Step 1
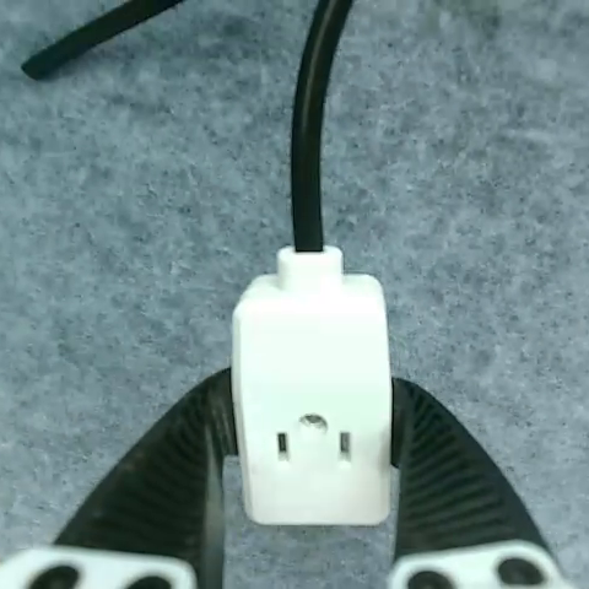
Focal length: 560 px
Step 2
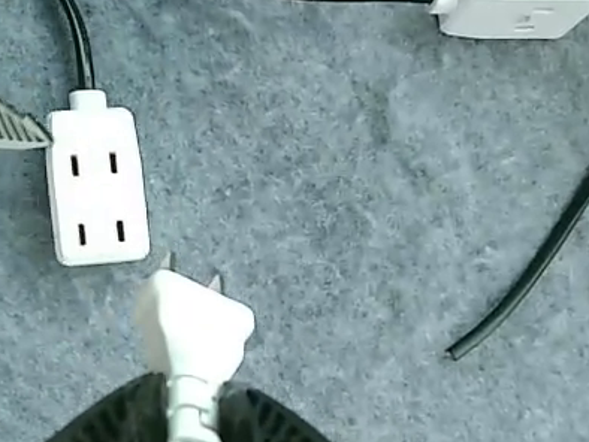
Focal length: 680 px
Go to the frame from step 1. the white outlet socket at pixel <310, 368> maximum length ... 5.8 cm
